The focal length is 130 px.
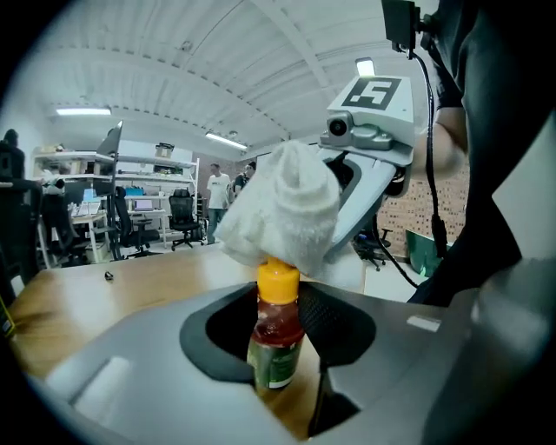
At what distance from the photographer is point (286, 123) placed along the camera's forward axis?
9.368 ft

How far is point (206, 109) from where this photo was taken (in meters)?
2.105

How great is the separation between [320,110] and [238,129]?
82.76 inches

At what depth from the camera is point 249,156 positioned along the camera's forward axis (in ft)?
14.003

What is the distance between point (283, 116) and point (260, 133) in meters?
1.024

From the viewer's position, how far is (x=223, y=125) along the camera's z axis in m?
2.806

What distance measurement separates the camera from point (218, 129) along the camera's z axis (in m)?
2.950

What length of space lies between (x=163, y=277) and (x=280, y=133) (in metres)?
3.708

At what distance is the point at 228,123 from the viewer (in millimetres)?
2750

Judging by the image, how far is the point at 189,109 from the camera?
6.425ft

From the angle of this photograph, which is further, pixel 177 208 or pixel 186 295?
pixel 177 208

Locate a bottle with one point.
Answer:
[276, 343]

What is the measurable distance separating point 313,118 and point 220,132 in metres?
2.508

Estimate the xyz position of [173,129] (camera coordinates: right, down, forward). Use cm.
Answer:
(-262.6, -223.6, 237.7)

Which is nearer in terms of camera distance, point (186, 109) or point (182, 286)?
point (182, 286)

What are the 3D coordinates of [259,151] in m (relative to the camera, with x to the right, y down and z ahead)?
(-0.642, -2.238, 4.037)

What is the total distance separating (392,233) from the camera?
84.02 inches
